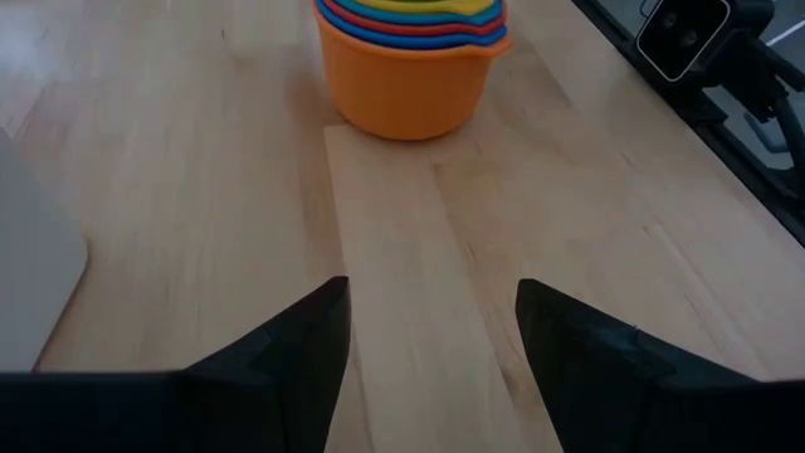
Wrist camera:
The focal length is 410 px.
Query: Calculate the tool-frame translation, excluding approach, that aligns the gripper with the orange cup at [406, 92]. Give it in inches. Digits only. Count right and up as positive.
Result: -0.4, 2.0
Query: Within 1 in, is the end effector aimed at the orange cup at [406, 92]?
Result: no
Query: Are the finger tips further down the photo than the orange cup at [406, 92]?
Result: yes
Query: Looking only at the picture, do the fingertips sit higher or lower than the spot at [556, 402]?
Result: higher
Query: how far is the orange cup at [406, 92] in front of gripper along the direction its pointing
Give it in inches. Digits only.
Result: 3.1
